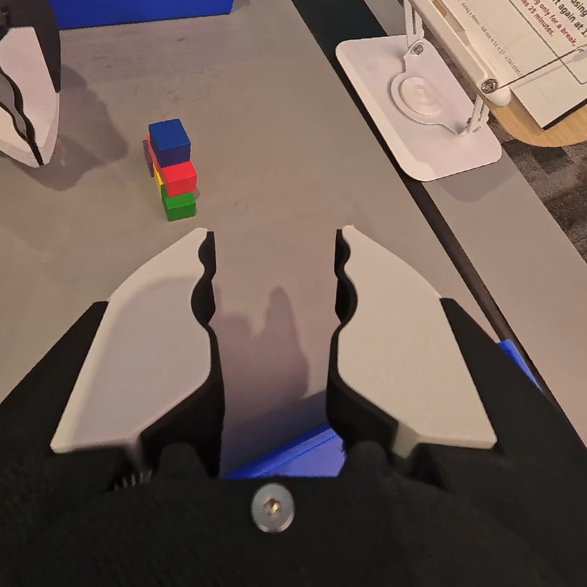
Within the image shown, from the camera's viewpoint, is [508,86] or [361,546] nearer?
[361,546]

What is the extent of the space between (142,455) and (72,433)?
0.01m

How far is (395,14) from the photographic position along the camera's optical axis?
510 mm

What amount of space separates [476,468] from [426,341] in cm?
2.7

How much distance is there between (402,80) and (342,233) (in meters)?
0.44

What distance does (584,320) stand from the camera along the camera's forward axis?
16.99 inches

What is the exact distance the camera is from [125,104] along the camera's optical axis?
35.2 cm

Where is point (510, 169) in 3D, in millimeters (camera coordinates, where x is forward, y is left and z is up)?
(472, -280, 163)

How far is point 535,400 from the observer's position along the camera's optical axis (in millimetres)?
73

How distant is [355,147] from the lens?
0.42 metres

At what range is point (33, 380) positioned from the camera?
0.241 ft

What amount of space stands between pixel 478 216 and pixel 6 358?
47.6 cm

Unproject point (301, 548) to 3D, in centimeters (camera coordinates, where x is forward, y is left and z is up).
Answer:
(5.1, -0.1, -3.1)

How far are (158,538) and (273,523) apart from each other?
0.052ft

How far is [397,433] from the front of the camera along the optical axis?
6.8 centimetres

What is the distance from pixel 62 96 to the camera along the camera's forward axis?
1.100 feet

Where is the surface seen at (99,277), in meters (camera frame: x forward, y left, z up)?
(0.302, 0.163, 0.015)

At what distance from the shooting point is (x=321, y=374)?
33.2 centimetres
